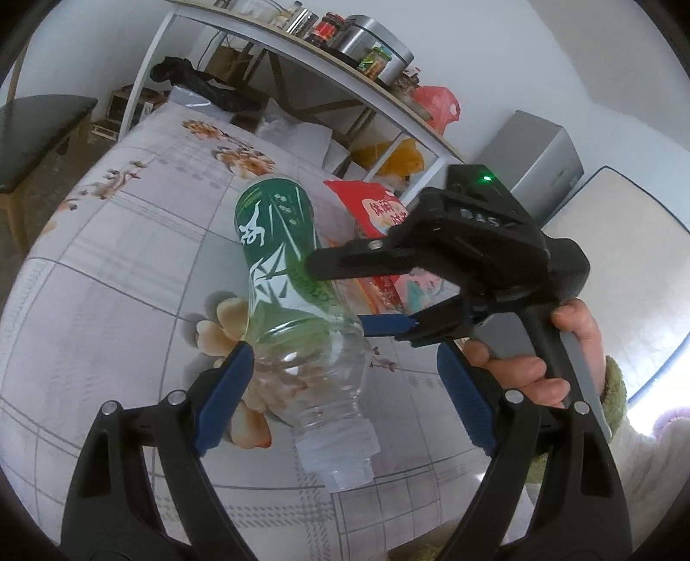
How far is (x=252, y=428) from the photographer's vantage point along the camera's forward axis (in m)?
0.128

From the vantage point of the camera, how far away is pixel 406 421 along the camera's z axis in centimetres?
19.9

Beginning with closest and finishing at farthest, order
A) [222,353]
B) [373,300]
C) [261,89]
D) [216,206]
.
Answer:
1. [222,353]
2. [216,206]
3. [373,300]
4. [261,89]

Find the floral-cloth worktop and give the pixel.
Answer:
[108,268]

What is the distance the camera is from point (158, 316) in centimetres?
13.6

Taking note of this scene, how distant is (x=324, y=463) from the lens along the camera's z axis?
0.094 m

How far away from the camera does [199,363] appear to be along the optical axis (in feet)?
0.447

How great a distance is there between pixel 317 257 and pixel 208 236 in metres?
0.133

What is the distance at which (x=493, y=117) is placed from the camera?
5.804 feet

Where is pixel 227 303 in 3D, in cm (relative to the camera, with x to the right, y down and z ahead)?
(-8.7, 2.0, 18.0)

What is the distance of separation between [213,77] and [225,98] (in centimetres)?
28.3

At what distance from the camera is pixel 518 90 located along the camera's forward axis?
1562mm

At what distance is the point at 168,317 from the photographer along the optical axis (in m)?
0.140

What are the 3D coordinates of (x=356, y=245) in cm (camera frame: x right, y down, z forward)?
(0.5, -1.5, 13.2)

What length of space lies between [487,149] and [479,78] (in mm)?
662

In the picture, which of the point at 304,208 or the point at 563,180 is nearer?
the point at 304,208

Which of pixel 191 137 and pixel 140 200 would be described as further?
pixel 191 137

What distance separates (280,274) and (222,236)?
0.119 meters
